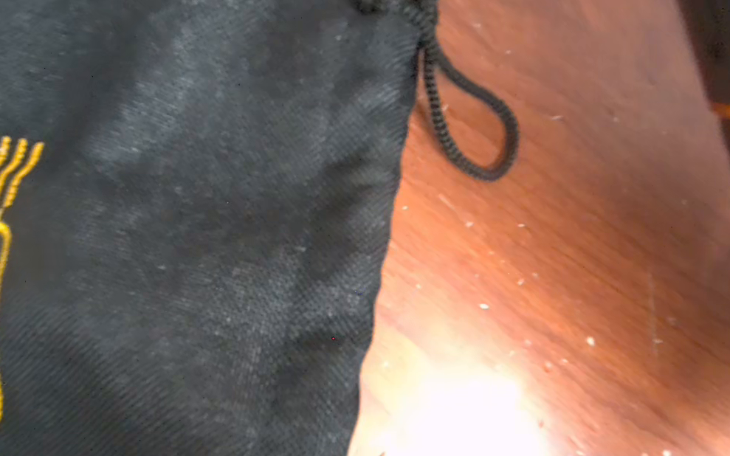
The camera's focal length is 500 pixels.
| the spot at [432, 188] distance from lens (cm) | 15.5 |
| the black bag at [77, 204] z-depth (cm) | 10.6 |
| lens-to-spot at [520, 342] distance (cm) | 15.5 |
| range to the spot at [239, 49] (cm) | 12.2 |
| estimated depth of the spot at [431, 364] (cm) | 14.7 |
